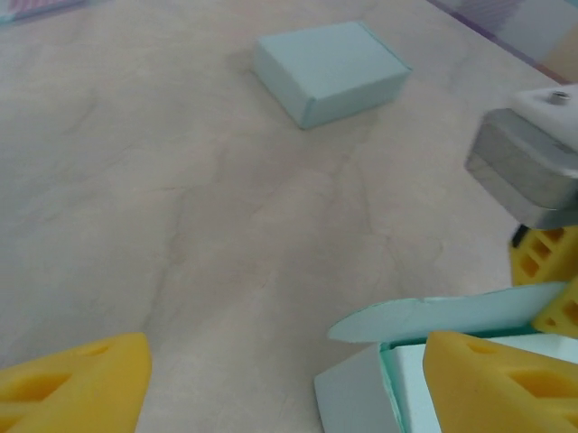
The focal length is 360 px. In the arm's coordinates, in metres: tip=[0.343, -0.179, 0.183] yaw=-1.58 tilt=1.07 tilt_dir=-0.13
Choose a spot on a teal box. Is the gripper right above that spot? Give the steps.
Teal box: at (330, 72)
Going straight down, the gripper lands at: (231, 414)
Offset right in the picture ~ 0.075 m
Offset up in the picture ~ 0.312 m
Picture right, in the arm's axes = (cos(yaw), sin(yaw)) = (cos(-1.58), sin(-1.58)) = (-0.009, -1.000)
Picture up, in the arm's axes = (-sin(yaw), cos(yaw)) = (1.000, -0.009)
Move = offset right * picture right + offset up * picture up = 0.075 * (-0.009, -1.000) + 0.312 * (1.000, -0.009) = (0.311, -0.078) m
New position = tip + move = (0.343, -0.179) + (0.311, -0.078) = (0.654, -0.257) m
Length of the move = sqrt(0.311**2 + (-0.078)**2) = 0.321 m
Lined up (within 0.02 m)? 0.321 >= 0.02, so no
